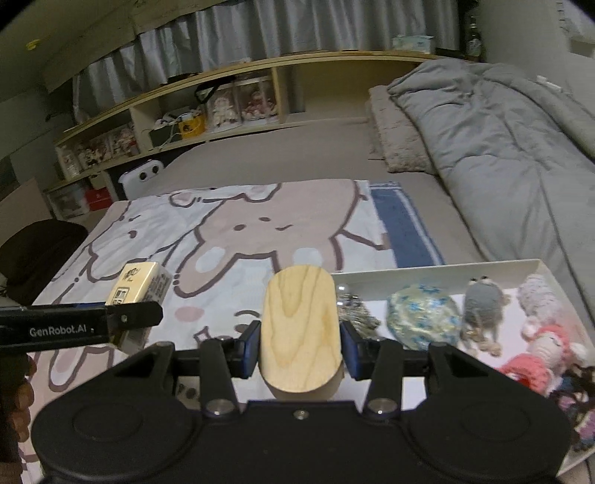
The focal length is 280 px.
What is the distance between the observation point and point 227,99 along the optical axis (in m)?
1.07

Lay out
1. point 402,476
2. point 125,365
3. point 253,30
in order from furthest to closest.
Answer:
point 253,30 > point 125,365 > point 402,476

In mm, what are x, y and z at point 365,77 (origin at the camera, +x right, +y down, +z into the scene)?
(289, -855, 1084)

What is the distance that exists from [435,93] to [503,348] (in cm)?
65.7

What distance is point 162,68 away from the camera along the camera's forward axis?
3.653 ft

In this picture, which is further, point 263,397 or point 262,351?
point 263,397

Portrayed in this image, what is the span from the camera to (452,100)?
567 mm

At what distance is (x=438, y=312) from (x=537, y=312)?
0.14m

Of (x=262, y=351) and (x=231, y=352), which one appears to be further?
(x=262, y=351)

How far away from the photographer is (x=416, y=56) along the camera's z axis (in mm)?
803

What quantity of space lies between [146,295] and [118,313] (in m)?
0.05

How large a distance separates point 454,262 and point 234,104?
1132 millimetres

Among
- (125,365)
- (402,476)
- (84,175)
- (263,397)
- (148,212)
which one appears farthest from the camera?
(84,175)

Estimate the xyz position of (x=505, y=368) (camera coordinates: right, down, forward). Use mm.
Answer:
(203, 110, 207)

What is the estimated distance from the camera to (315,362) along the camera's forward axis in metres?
0.11

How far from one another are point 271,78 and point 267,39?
346 mm

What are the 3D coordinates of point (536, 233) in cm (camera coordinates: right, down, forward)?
(35.4, -3.7, 31.0)

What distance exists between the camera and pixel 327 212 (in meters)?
0.52

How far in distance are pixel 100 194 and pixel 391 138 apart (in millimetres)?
1587

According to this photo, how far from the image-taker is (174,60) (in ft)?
3.65

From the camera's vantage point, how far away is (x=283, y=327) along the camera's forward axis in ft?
0.42

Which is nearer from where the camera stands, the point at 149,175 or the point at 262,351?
the point at 262,351

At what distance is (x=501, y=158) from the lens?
0.44m
